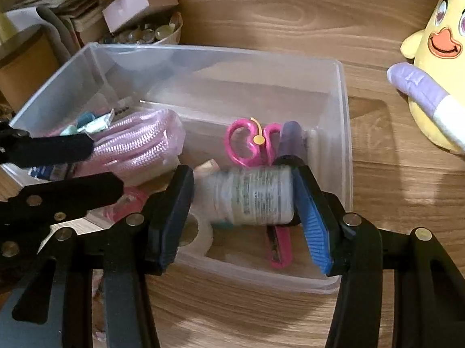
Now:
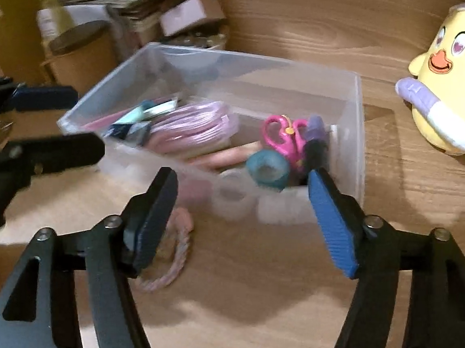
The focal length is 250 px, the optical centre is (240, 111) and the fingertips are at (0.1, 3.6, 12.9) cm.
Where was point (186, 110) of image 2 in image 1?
[125, 124]
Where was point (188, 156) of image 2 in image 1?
[131, 184]
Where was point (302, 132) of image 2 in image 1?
[275, 141]
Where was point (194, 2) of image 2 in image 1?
out of view
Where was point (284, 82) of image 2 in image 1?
[251, 75]
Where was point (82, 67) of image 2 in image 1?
[22, 80]
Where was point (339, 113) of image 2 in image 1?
[320, 110]
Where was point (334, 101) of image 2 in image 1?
[312, 95]
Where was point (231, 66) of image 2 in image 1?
[186, 62]
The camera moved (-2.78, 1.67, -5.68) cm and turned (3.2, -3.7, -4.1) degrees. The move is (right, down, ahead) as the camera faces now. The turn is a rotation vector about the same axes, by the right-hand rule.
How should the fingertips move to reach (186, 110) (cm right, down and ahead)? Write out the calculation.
Match in image 1: (125, 124)
Lens distortion: too large to triangulate
Estimated depth: about 25.2 cm
Right of the camera: about -5.6 cm
Down from the camera: about -0.1 cm
From the fingertips = (right, down, depth) - fingertips = (-5.6, -0.1, 25.2) - (0.1, 3.6, 12.9) = (-5.7, -3.7, 12.3) cm
Would the fingertips close on that exact spot? no
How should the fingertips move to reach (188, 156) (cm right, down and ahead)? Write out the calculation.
Match in image 1: (131, 184)
Lens distortion: too large to triangulate
Estimated depth: about 23.3 cm
Right of the camera: about -5.0 cm
Down from the camera: about 4.3 cm
From the fingertips = (right, down, depth) - fingertips = (-5.0, 4.3, 23.3) - (0.1, 3.6, 12.9) = (-5.1, 0.7, 10.4) cm
Would the fingertips close on that exact spot? no
